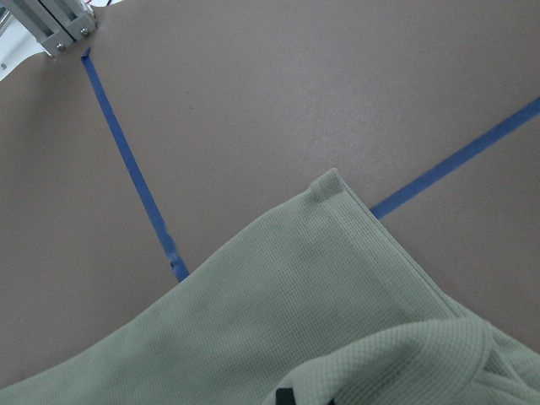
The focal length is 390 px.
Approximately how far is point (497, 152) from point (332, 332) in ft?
0.55

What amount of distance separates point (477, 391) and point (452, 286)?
0.200 feet

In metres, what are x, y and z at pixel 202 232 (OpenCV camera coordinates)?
(-0.054, 0.024, 0.303)

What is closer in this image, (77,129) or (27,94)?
(77,129)

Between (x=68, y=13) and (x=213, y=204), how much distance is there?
0.988 feet

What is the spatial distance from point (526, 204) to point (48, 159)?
413mm

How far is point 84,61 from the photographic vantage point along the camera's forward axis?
1.459 feet

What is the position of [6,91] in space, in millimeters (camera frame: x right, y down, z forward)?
(-316, -131, 464)

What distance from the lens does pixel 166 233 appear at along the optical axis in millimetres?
313

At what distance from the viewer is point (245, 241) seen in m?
0.29

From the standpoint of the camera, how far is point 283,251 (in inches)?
10.89

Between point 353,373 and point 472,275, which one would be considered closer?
point 353,373

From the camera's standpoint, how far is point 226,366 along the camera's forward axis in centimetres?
25.2

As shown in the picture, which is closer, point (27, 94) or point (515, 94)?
point (515, 94)

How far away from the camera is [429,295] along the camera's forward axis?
0.782 feet

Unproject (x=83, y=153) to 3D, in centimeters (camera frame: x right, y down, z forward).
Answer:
(-18.3, -4.7, 38.1)

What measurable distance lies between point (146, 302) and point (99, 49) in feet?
1.02

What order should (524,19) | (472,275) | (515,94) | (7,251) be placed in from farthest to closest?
(7,251) > (524,19) > (515,94) > (472,275)

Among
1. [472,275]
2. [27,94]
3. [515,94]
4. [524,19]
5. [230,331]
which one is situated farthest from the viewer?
[27,94]

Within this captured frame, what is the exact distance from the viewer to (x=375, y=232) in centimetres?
26.4

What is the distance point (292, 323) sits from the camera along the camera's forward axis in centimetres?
25.3

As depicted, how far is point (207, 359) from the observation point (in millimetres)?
257

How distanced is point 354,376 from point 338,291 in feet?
0.27
